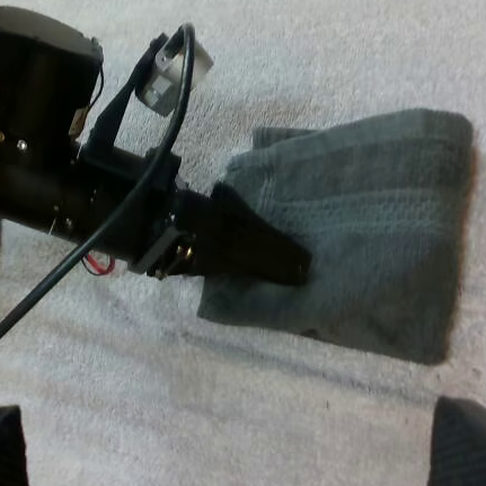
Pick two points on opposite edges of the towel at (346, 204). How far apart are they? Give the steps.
Real size ≈ 12.8 cm
Endpoints: (321, 339), (362, 119)
Apparent size = √((362 − 321)² + (339 − 119)²) = 224 px
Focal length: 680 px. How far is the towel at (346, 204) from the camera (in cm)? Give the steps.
Depth = focal length × real size / apparent size = 680 × 12.8 / 224 = 38.9 cm
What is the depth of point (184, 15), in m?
0.54
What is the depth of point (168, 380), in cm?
44.9
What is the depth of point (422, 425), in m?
0.35
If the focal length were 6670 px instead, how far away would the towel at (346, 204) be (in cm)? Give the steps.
Depth = focal length × real size / apparent size = 6670 × 12.8 / 224 = 381.1 cm
